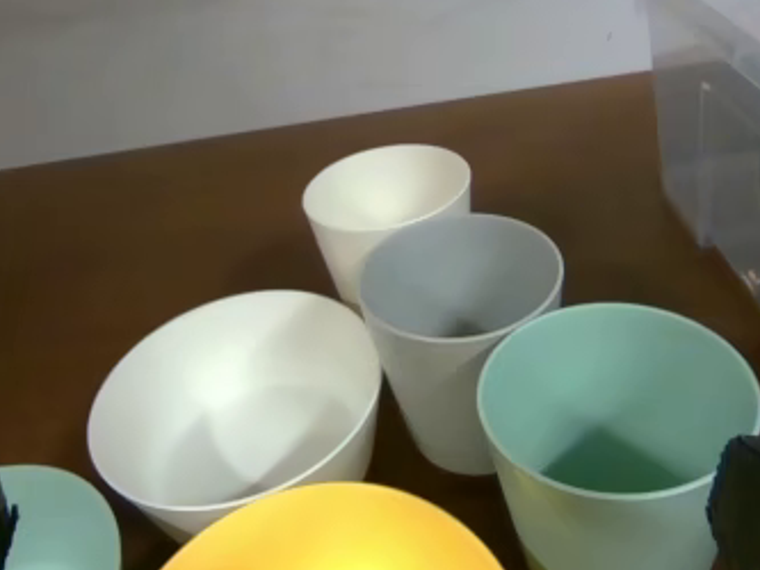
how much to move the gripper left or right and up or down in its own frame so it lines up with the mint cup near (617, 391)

0.086 m to the right, 0.093 m down

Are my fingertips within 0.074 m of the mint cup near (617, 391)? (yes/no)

No

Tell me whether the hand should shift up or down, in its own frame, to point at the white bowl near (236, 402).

Down

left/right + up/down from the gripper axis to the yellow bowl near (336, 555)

0.010 m to the left, 0.136 m down

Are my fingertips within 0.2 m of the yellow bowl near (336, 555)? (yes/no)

Yes

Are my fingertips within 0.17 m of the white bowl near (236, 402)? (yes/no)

No

